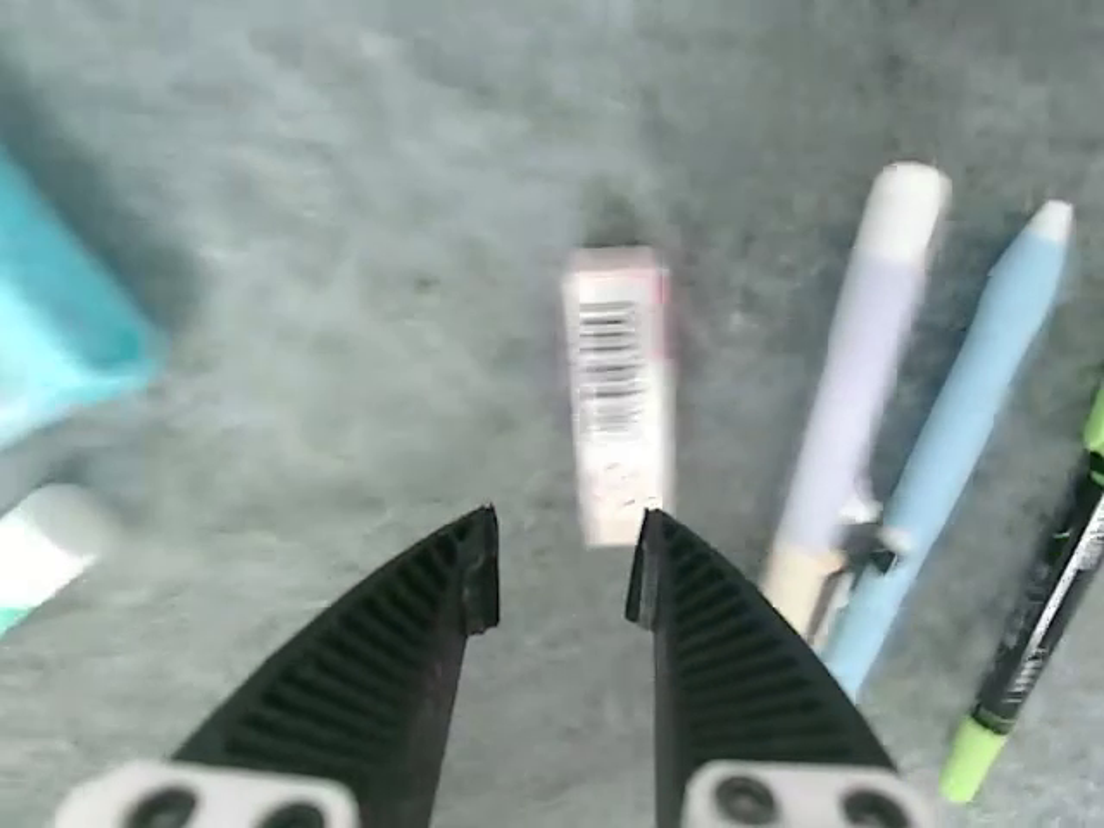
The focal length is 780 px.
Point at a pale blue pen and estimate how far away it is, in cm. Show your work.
Location: (961, 425)
Edges: (922, 433), (978, 458)
Size in pixels = sqrt((978 - 922)^2 + (458 - 433)^2) = 61 px
Real size ≈ 1.2 cm
Depth = focal length * real size / size in pixels = 780 * 1.2 / 61 = 15.3 cm
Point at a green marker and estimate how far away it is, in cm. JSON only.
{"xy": [1035, 630], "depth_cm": 17.6}
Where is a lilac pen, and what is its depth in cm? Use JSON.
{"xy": [863, 373], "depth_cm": 14.9}
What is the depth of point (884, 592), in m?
0.176
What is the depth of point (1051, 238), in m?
0.139
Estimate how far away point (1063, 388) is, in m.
0.159
